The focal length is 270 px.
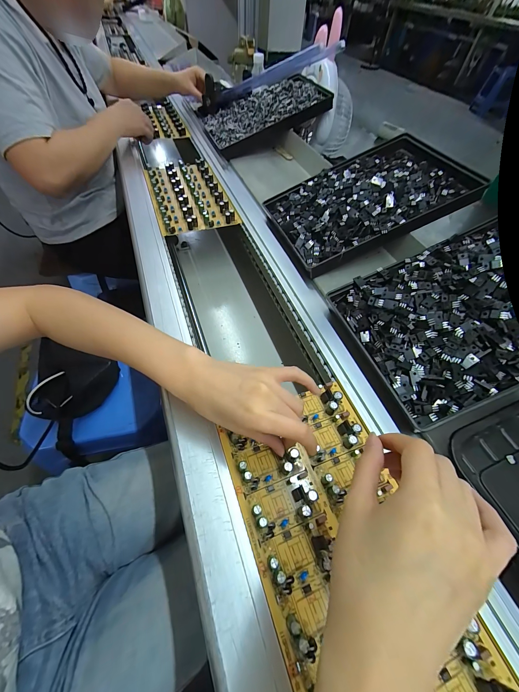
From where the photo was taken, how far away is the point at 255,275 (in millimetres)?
685

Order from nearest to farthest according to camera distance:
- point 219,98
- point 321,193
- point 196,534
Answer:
point 196,534, point 321,193, point 219,98

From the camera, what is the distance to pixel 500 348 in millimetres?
268

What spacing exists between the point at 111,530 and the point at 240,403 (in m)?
0.324

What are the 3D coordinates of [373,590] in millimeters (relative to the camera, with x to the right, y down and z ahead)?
(54, 116, 127)

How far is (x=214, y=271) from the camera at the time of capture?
1.908ft

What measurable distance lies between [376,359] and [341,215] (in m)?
0.239

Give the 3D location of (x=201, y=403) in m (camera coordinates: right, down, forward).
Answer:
(-0.052, 0.051, 0.240)

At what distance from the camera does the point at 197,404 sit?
0.793ft

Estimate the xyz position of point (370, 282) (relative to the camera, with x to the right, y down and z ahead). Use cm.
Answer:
(14.6, -8.3, 35.2)

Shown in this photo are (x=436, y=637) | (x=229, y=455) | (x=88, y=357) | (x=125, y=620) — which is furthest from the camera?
(x=88, y=357)

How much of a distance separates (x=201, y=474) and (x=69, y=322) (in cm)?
19.9

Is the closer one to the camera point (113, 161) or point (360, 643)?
point (360, 643)

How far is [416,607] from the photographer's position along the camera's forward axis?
11.9 cm

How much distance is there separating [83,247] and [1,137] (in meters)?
0.282

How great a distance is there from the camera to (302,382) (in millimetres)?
249

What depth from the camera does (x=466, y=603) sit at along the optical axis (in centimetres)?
12.5

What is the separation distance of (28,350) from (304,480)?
4.497 ft

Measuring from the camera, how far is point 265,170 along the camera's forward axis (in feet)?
2.014

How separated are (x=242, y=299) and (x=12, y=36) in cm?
59.7

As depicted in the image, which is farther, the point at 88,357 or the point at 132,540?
the point at 88,357

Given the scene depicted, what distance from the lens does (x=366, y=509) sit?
0.151m

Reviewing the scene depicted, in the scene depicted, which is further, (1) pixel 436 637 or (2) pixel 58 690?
(2) pixel 58 690
